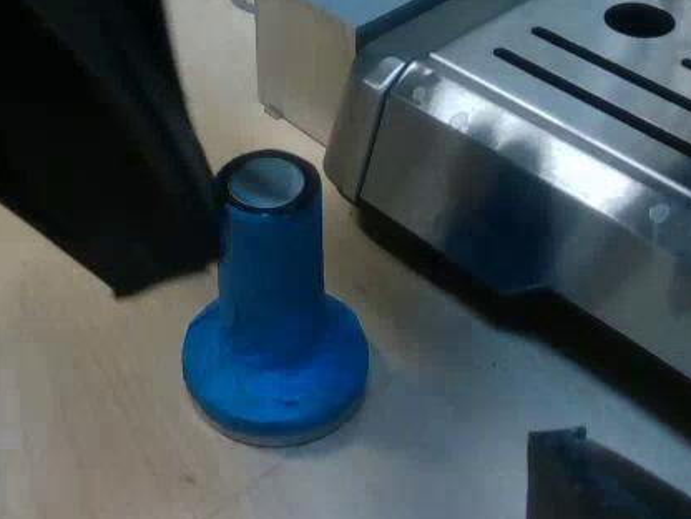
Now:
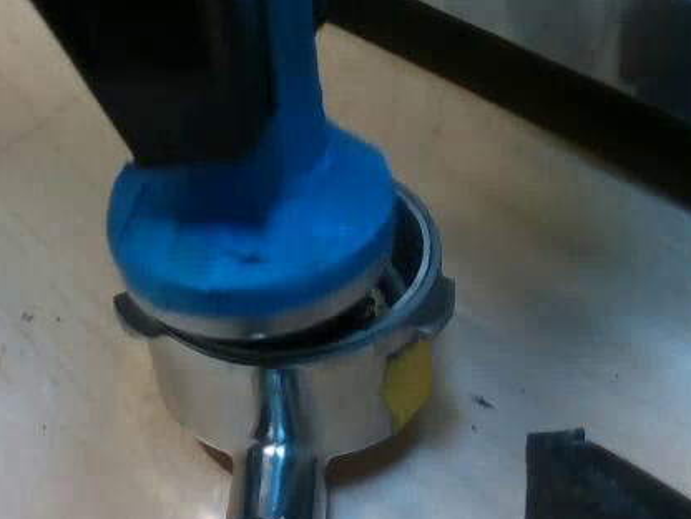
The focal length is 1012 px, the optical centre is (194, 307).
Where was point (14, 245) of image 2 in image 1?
out of view
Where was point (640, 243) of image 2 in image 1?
out of view
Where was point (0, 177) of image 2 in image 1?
out of view
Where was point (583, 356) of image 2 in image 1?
out of view
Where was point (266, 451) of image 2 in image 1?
out of view
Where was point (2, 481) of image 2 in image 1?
out of view
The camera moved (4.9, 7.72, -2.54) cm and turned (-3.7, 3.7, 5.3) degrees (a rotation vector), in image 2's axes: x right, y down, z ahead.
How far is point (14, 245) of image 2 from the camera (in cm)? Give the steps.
Match in image 1: out of view, so can't triangulate
Estimated depth ~ 25.8 cm
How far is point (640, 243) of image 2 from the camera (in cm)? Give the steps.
Match in image 1: out of view, so can't triangulate
Estimated depth ~ 24.0 cm
